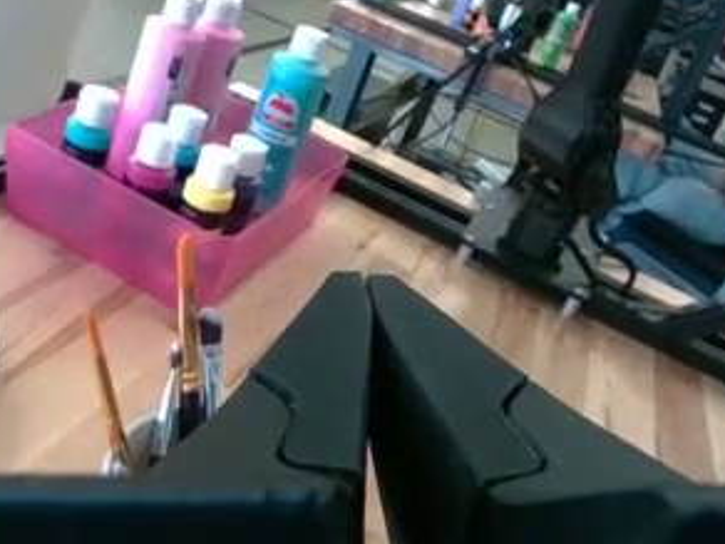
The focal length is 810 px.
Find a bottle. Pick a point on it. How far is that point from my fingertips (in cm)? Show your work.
Where the fingertips would meet: pixel (364, 325), depth ≈ 11.0 cm
Bottle: pixel (299, 78), depth ≈ 65.8 cm
Forward = object depth − fingertip depth = 65.8 − 11.0 = 54.8 cm
Right of the fingertips ≈ -0.3 cm
Down from the fingertips ≈ -10.6 cm
Straight-line distance = √(forward² + right² + down²) = √(54.8² + (-0.3)² + (-10.6)²) = 55.8 cm
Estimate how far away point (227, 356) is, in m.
0.517
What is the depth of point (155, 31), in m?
0.629
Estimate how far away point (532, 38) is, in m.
1.879
